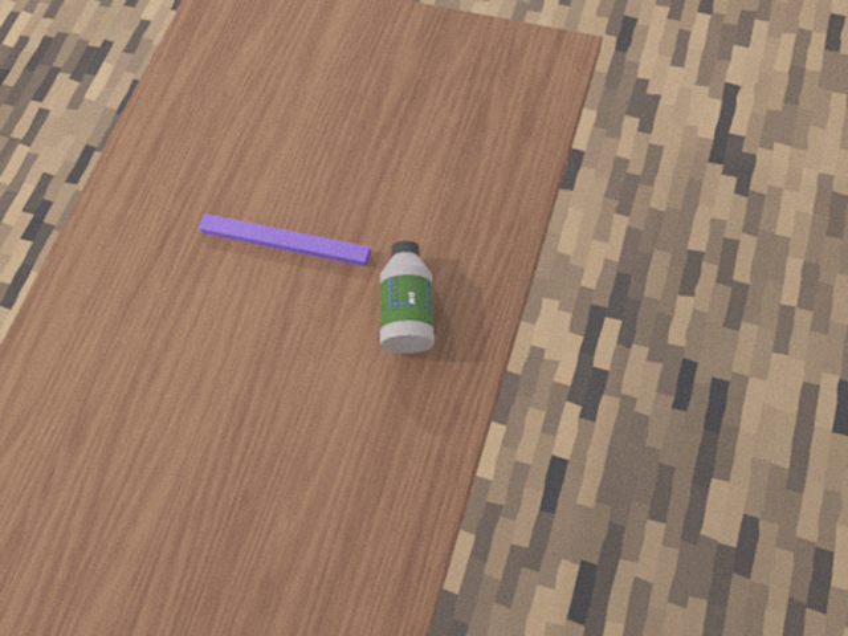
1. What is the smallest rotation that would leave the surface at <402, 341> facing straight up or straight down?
~89°
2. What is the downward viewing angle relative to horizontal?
~68°
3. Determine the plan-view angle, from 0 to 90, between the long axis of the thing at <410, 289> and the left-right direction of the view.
~88°
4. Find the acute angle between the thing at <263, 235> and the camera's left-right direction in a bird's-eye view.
~15°
